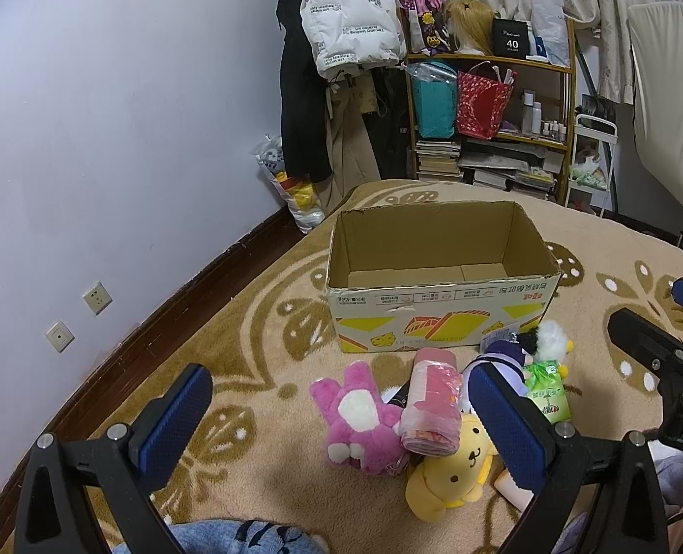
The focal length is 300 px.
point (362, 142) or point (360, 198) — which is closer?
point (360, 198)

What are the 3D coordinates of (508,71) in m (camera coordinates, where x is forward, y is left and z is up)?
(0.774, -0.596, 0.734)

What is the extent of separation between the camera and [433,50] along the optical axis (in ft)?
2.956

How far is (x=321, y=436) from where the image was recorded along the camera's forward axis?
270 mm

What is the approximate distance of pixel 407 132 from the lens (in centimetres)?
121.2

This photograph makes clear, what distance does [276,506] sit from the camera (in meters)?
0.220

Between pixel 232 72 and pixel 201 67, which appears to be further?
pixel 232 72

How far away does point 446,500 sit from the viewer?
189 mm

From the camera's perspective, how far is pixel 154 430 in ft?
0.209

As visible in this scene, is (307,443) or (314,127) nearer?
(307,443)

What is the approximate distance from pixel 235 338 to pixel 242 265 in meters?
0.981

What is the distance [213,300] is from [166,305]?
21.2cm

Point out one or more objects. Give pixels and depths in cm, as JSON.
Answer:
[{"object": "pink wrapped roll", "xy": [432, 408], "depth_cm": 22.2}, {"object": "pink plush rabbit", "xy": [360, 418], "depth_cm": 24.3}, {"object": "yellow dog plush", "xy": [447, 473], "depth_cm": 19.8}, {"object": "shelf", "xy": [533, 141], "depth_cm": 93.2}, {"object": "green tissue pack", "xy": [549, 394], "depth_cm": 23.5}]

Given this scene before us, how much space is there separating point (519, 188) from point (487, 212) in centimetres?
99.4

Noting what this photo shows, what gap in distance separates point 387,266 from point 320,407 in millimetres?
237

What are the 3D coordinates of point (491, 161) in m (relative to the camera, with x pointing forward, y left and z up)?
(1.109, -0.638, 0.491)

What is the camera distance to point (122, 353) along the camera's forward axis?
2.946ft

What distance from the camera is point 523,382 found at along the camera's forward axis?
0.801ft
